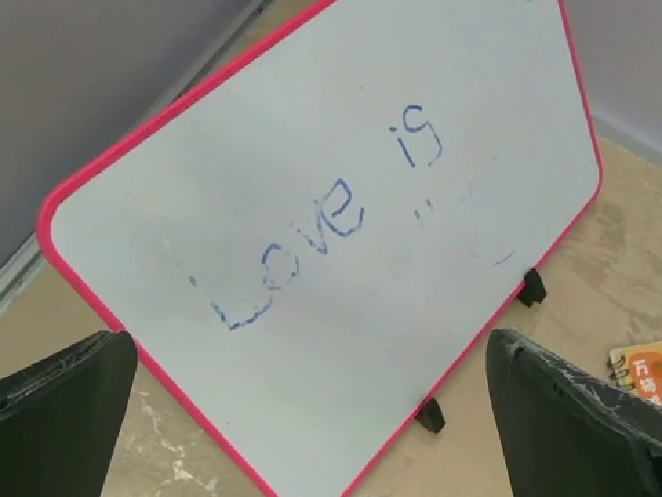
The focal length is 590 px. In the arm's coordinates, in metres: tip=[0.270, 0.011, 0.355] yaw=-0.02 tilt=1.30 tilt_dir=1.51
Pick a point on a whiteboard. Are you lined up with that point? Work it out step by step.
Whiteboard: pixel (306, 231)
Spot straight below the gripper: (260, 465)
Error right in the image: about 0.016 m
Error up in the image: about 0.128 m
Image right, in the arm's axes = (cos(yaw), sin(yaw)) = (cos(-0.02), sin(-0.02)) = (1.000, -0.020)
Image up, in the arm's axes = (-sin(yaw), cos(yaw)) = (0.020, 1.000)
Move = error right * image right + error up * image up = 0.016 * (1.000, -0.020) + 0.128 * (0.020, 1.000) = (0.019, 0.128) m
Target = tip + move = (0.270, 0.011) + (0.019, 0.128) = (0.289, 0.139) m
Distance to move = sqrt(0.019^2 + 0.128^2) = 0.129 m
Lined up (within 0.02 m)? 0.129 >= 0.02, so no
